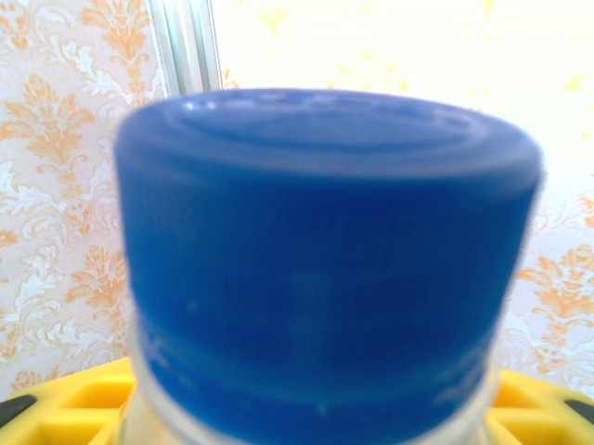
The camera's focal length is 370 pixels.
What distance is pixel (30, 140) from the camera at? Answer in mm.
227

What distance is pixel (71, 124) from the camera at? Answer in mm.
246

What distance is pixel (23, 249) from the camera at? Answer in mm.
234

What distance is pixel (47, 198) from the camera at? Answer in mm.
241

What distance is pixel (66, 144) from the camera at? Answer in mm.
245

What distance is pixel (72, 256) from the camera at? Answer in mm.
263

